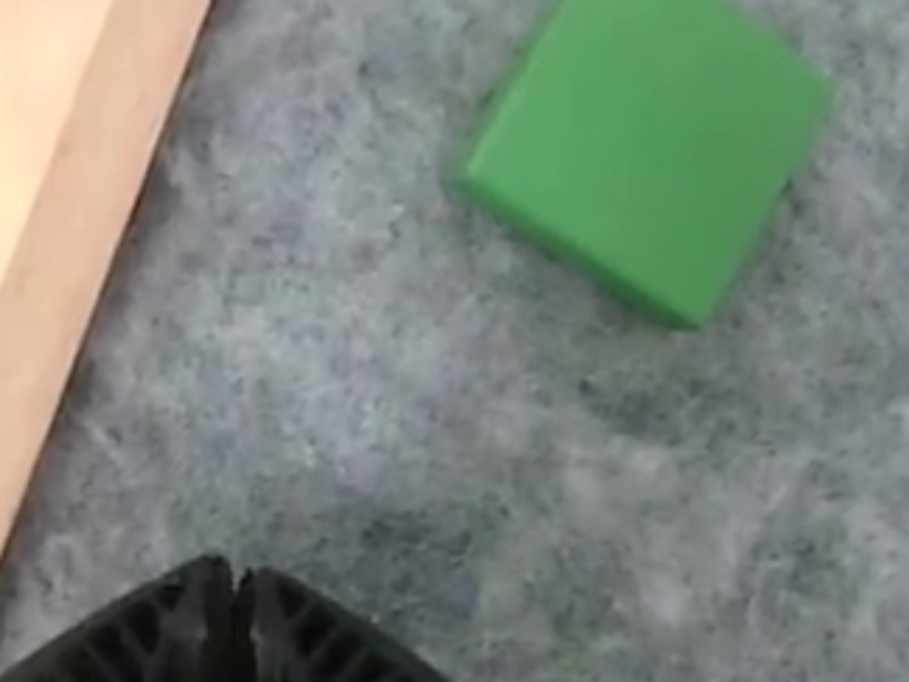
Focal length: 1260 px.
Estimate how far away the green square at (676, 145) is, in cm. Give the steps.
True span ≈ 3.6 cm
Opposite edges: (526, 53), (775, 206)
Apparent span = √((775 − 526)² + (206 − 53)²) = 292 px
Depth = focal length × true span / apparent span = 1260 × 3.6 / 292 = 15.5 cm
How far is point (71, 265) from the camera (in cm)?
14.0
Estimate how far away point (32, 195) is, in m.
0.143
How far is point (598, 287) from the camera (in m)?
0.159
